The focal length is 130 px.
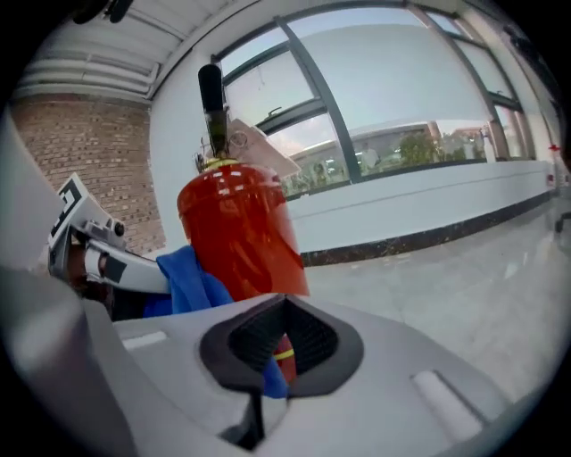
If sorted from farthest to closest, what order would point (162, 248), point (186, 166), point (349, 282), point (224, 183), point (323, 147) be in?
point (162, 248) > point (186, 166) > point (323, 147) > point (349, 282) > point (224, 183)

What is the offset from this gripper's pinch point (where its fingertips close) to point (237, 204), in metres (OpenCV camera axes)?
(-0.034, -0.073, 0.002)

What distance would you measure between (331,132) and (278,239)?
1069 mm

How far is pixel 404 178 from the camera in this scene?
0.488 m

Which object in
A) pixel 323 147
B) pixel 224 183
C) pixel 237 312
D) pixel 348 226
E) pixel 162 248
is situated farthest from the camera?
pixel 162 248

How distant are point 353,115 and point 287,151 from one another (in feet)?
1.849

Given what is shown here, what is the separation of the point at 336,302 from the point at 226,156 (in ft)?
1.684

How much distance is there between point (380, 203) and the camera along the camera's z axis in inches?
21.93

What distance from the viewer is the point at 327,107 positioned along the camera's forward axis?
71.5 centimetres

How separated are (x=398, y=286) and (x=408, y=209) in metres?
0.370

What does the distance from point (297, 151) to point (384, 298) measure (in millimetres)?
1058

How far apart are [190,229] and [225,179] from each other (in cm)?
5.7

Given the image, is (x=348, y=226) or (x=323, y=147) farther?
(x=323, y=147)

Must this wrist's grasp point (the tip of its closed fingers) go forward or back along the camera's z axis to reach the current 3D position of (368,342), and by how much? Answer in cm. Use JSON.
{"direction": "back", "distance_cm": 6.6}

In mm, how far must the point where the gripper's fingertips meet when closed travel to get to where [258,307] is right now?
27

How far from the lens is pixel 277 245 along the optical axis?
0.126 meters

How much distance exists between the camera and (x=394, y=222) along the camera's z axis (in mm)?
548

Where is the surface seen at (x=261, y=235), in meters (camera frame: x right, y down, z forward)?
(-0.022, 0.006, 0.118)

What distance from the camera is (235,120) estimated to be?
0.122m

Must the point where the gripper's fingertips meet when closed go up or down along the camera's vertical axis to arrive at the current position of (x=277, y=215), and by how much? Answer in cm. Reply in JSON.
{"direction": "up", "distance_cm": 6.6}

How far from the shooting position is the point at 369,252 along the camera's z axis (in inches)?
24.34

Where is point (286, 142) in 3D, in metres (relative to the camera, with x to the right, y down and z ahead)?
(-0.002, -0.695, 0.973)

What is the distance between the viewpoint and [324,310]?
0.079m

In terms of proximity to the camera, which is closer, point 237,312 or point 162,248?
point 237,312

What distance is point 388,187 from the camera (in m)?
0.526

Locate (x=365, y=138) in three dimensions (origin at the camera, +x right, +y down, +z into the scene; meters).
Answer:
(0.544, -0.628, 0.757)

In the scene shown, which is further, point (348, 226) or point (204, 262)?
point (348, 226)
